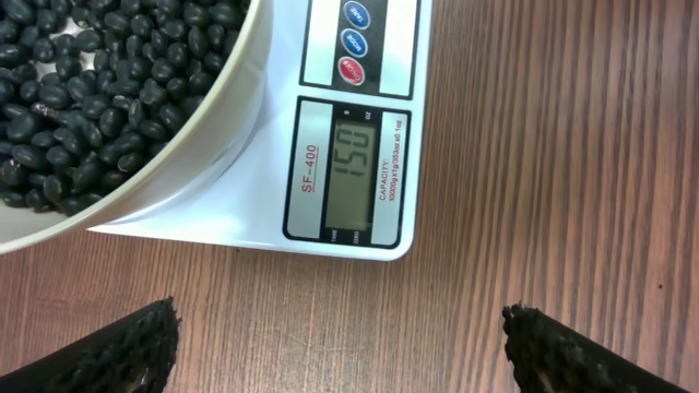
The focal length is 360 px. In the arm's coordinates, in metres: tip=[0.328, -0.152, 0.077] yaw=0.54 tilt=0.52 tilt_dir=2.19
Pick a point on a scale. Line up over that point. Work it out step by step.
Scale: at (314, 192)
Where the gripper would land: (356, 274)
Error right in the picture ≈ -0.020 m
Error up in the picture ≈ 0.040 m
Picture right, in the arm's axes = (cos(yaw), sin(yaw)) = (cos(0.54), sin(0.54)) = (0.858, 0.514)
Picture up, in the arm's axes = (-sin(yaw), cos(yaw)) = (-0.514, 0.858)
Move = error right × picture right + error up × picture up = -0.020 × (0.858, 0.514) + 0.040 × (-0.514, 0.858) = (-0.038, 0.024) m
Goal = tip + move = (0.328, -0.152) + (-0.038, 0.024) = (0.290, -0.128) m
Distance to move = √((-0.038)² + 0.024²) = 0.045 m
Lined up before the move (within 0.02 m)? 0.045 ≥ 0.02, so no
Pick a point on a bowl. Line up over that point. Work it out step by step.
Bowl: at (214, 132)
Where the gripper would land: (356, 274)
Error right in the picture ≈ -0.039 m
Error up in the picture ≈ 0.052 m
Picture right, in the arm's axes = (cos(yaw), sin(yaw)) = (cos(0.54), sin(0.54)) = (0.858, 0.514)
Picture up, in the arm's axes = (-sin(yaw), cos(yaw)) = (-0.514, 0.858)
Move = error right × picture right + error up × picture up = -0.039 × (0.858, 0.514) + 0.052 × (-0.514, 0.858) = (-0.060, 0.025) m
Goal = tip + move = (0.328, -0.152) + (-0.060, 0.025) = (0.268, -0.127) m
Distance to move = √((-0.060)² + 0.025²) = 0.065 m
Lined up before the move (within 0.02 m)? 0.065 ≥ 0.02, so no
